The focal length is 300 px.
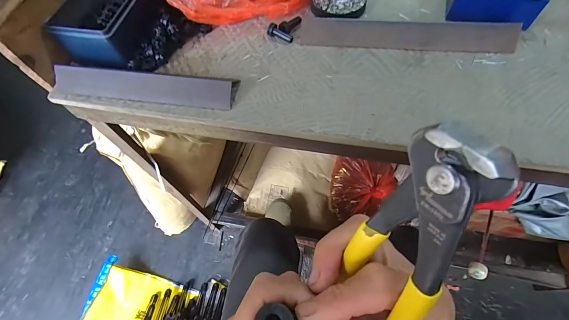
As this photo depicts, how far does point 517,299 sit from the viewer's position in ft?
3.155

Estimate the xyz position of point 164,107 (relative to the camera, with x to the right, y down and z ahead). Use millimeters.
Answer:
(-156, -68, 383)

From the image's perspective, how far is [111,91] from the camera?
392mm

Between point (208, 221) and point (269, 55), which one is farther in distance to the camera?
point (208, 221)

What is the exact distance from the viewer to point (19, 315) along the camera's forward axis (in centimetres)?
106.1

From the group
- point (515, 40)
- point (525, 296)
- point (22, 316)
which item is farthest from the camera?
point (22, 316)

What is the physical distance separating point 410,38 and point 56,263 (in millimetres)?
1389

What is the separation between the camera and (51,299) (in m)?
1.074

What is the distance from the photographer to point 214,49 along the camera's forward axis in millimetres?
431

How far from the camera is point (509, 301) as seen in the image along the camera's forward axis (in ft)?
3.167

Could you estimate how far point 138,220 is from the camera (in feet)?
3.831

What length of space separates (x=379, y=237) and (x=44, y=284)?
1.411 metres

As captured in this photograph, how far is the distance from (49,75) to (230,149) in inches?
30.26

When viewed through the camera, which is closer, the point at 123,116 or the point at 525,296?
the point at 123,116

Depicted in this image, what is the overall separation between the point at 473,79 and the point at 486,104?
0.134ft

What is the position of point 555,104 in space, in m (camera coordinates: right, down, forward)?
(0.330, -0.067, 0.360)

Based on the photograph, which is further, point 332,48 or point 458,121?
point 332,48

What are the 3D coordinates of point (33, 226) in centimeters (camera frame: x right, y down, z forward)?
(-103.6, 27.5, 121.9)

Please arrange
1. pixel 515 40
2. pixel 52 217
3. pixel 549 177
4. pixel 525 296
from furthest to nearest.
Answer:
pixel 52 217
pixel 525 296
pixel 515 40
pixel 549 177

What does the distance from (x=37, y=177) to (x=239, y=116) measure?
1.415 meters

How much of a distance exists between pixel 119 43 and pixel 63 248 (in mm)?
1113

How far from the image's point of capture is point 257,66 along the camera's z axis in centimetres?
41.0

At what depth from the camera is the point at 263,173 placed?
3.603ft
